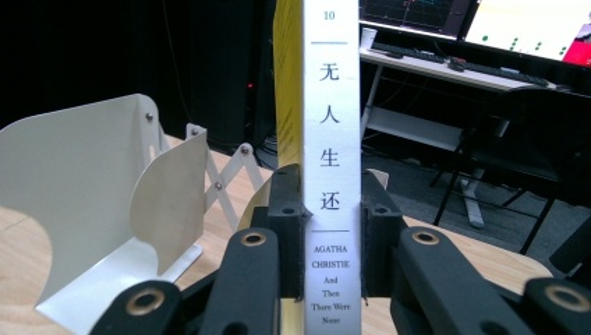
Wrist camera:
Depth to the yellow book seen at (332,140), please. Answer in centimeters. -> 8 cm
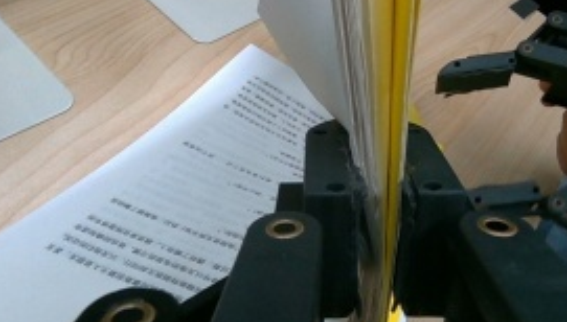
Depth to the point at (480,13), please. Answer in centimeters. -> 43 cm
